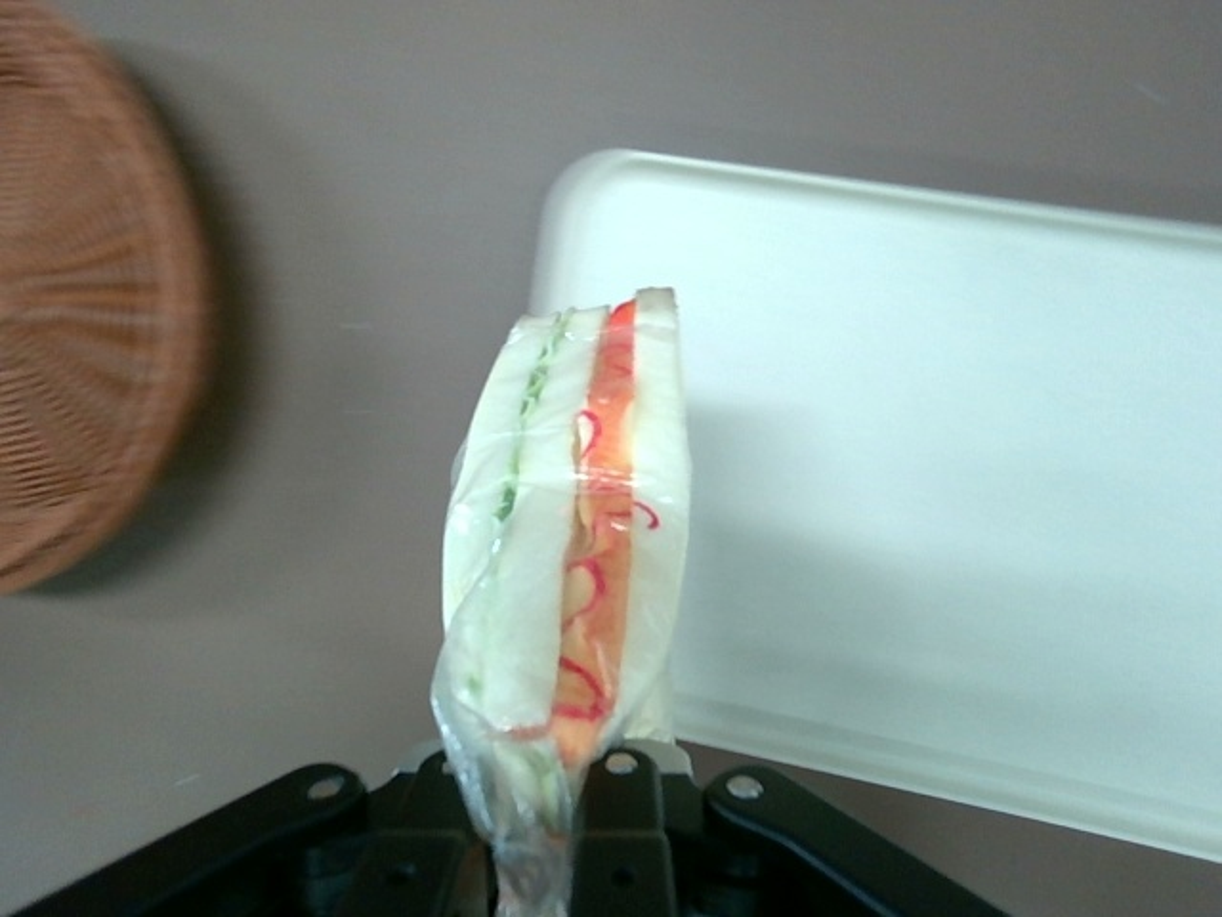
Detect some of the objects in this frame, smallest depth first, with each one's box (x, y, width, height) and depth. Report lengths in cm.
white tray: [533, 151, 689, 709], 33.1 cm
brown wicker basket: [0, 0, 204, 594], 36.7 cm

